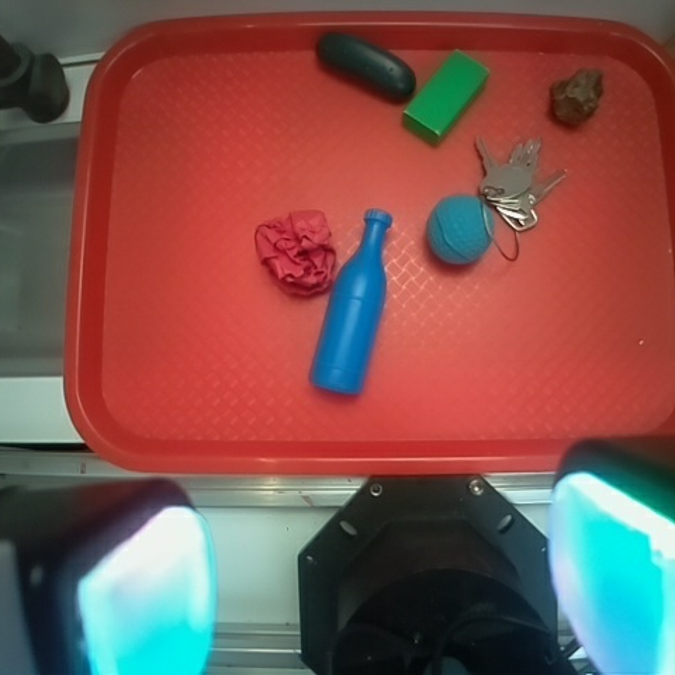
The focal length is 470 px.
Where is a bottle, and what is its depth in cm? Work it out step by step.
Position in the image: (353, 305)
Opposite edges: (334, 391), (380, 211)
Size in pixels = sqrt((380 - 334)**2 + (391 - 211)**2) = 186 px
Physical size ~ 11.2 cm
Distance from the camera = focal length * physical size / size in pixels = 470 * 11.2 / 186 = 28.3 cm
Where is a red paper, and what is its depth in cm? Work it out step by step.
Position in the image: (297, 252)
Opposite edges: (287, 215), (307, 295)
Size in pixels = sqrt((307 - 287)**2 + (295 - 215)**2) = 82 px
Physical size ~ 5.0 cm
Distance from the camera = focal length * physical size / size in pixels = 470 * 5.0 / 82 = 28.7 cm
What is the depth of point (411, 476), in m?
0.28
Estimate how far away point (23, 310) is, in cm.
31.2
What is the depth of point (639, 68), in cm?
32.4
